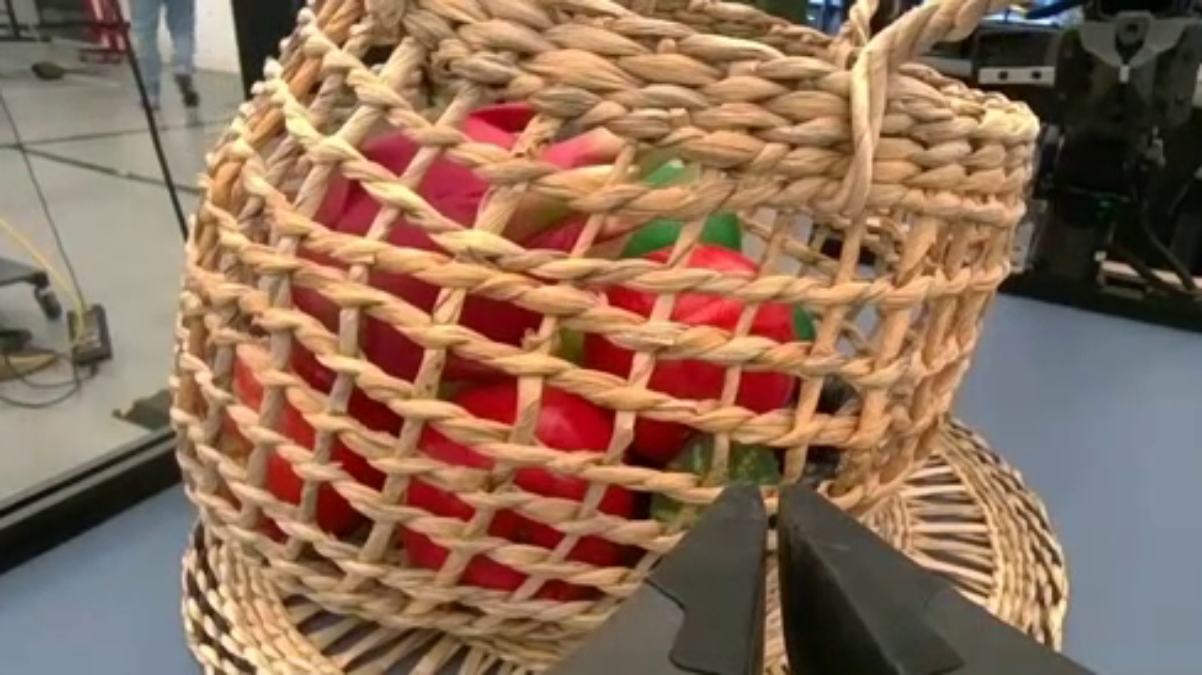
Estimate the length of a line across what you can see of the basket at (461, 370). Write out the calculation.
True size: about 28.6 cm
Edges: (181, 299), (988, 299)
Size in pixels = 988 - 181 = 807 px
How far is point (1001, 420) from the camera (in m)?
0.495
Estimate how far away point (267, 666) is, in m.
0.274
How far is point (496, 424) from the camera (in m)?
0.227
